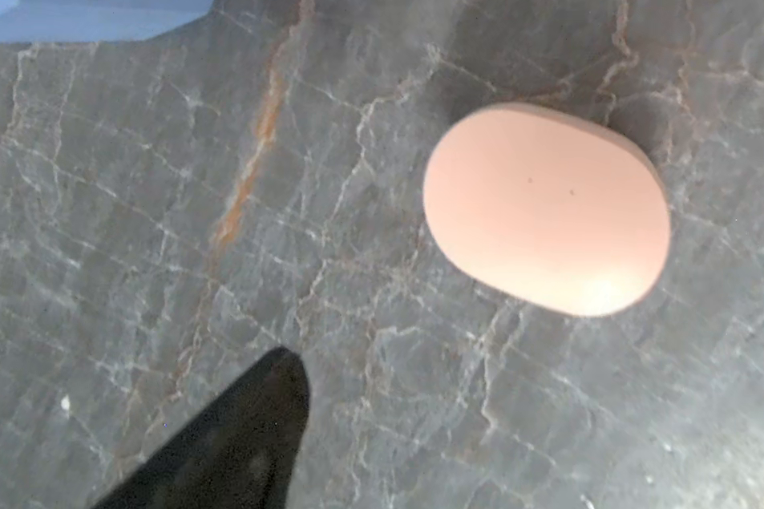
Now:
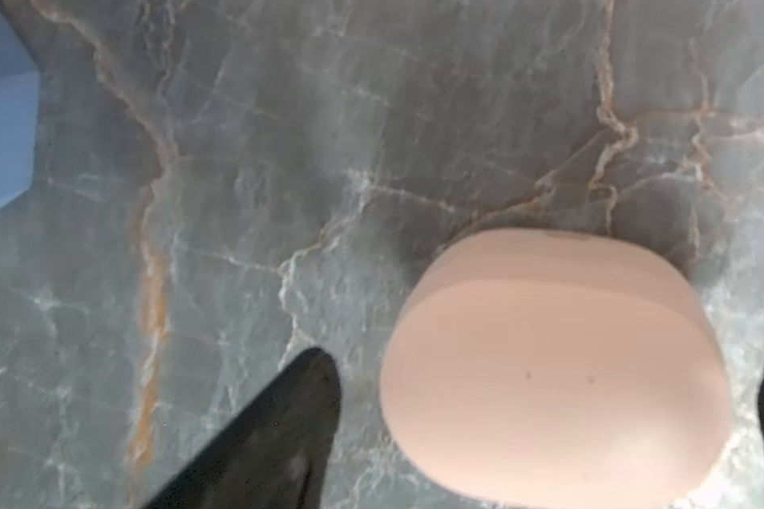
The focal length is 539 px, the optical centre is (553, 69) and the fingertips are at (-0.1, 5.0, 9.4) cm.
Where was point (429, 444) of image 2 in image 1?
[451, 224]
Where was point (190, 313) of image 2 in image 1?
[290, 130]
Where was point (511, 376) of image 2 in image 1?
[517, 184]
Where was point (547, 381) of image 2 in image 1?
[542, 193]
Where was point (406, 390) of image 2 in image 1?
[442, 181]
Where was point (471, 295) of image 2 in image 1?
[503, 119]
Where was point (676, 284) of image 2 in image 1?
[652, 170]
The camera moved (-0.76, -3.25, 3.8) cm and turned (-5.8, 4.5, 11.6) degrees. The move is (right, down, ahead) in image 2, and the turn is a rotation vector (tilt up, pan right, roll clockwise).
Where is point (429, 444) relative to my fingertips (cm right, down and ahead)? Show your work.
Same point in image 1: (451, 224)
Lens distortion: small
With the camera's turn undone = (451, 224) rotated by (5.8, -4.5, -11.6) degrees = (438, 190)
Parallax in y = 190 - 444 = -254 px
Pixels from centre = 190 - 69 = 121 px
Depth = (focal length * move down - pixels from centre * move ahead) / parallax = (539 * (-3.25) - 121 * 3.8) / (-254) = (-1751.75 - 459.8) / (-254) = -2211.55 / (-254) = 8.7 cm
Right of the camera ≈ -2.0 cm
Down from the camera ≈ 5.7 cm
Offset = (right, down, depth) - fingertips = (-2.0, 5.7, 8.7) - (-0.1, 5.0, 9.4) = (-1.9, 0.7, -0.7) cm
Would the fingertips close on that exact spot? yes
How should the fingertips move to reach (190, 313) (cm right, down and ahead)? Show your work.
Same point in image 1: (290, 130)
Lens distortion: small
With the camera's turn undone = (290, 130) rotated by (5.8, -4.5, -11.6) degrees = (252, 134)
Parallax in y = 134 - 313 = -179 px
Pixels from centre = 134 - 69 = 65 px
Depth = (focal length * move down - pixels from centre * move ahead) / parallax = (539 * (-3.25) - 65 * 3.8) / (-179) = (-1751.75 - 247) / (-179) = -1998.75 / (-179) = 11.2 cm
Right of the camera ≈ -7.5 cm
Down from the camera ≈ 4.7 cm
Offset = (right, down, depth) - fingertips = (-7.5, 4.7, 11.2) - (-0.1, 5.0, 9.4) = (-7.4, -0.3, 1.8) cm
Would the fingertips close on that exact spot? no
